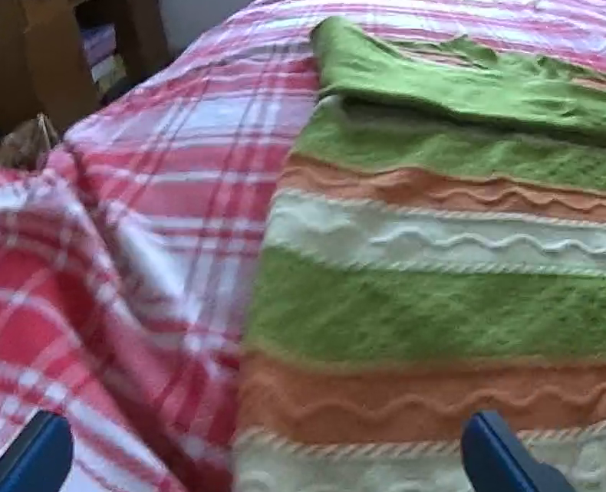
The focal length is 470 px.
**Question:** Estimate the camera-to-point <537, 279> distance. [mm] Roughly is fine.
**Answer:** Roughly 204 mm.

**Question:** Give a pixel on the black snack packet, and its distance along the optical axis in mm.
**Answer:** Black snack packet not found.

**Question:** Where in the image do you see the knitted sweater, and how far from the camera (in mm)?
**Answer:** <529, 311>, 192 mm

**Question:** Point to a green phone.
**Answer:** Green phone not visible.

